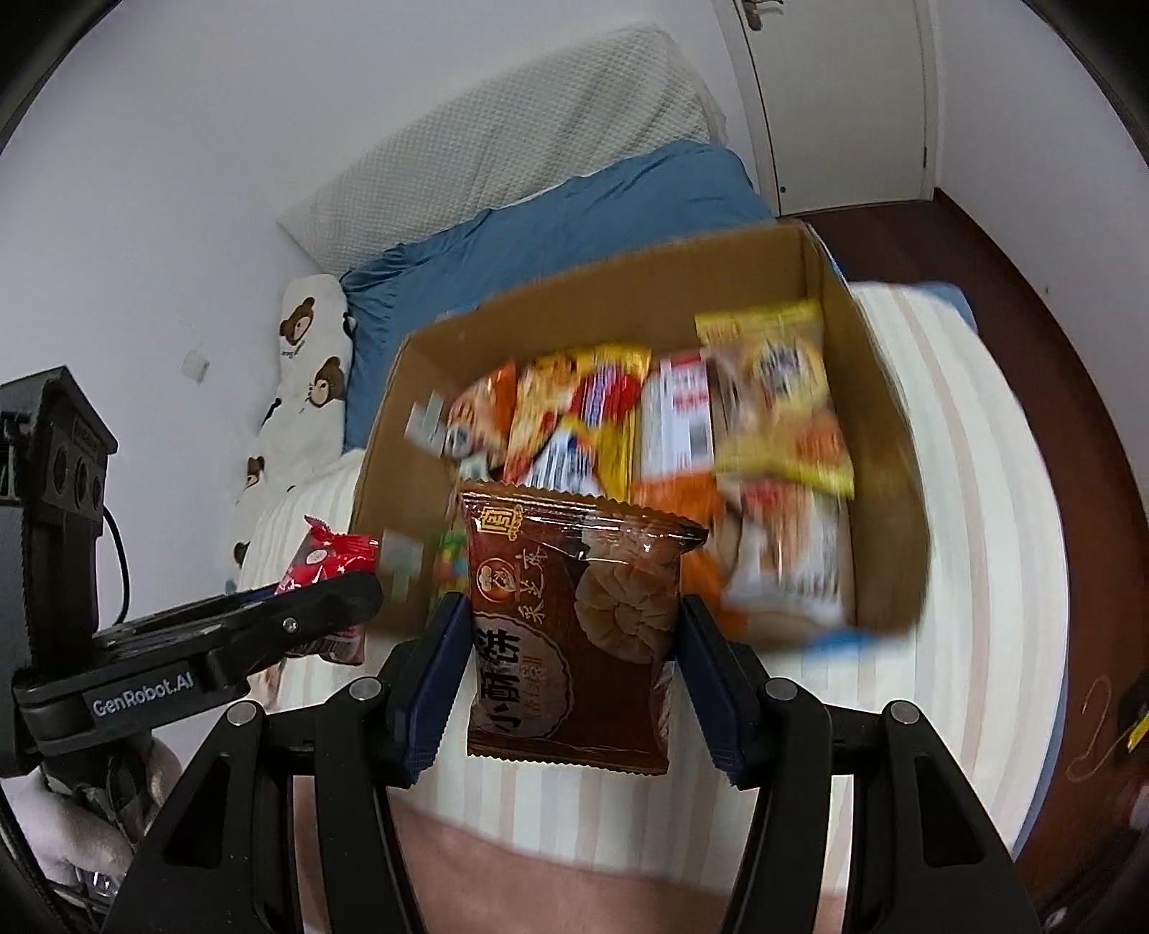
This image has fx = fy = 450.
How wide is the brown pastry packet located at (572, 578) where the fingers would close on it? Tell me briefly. Roughly 2.0 inches.
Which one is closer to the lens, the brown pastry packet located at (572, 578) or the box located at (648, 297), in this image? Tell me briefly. It's the brown pastry packet.
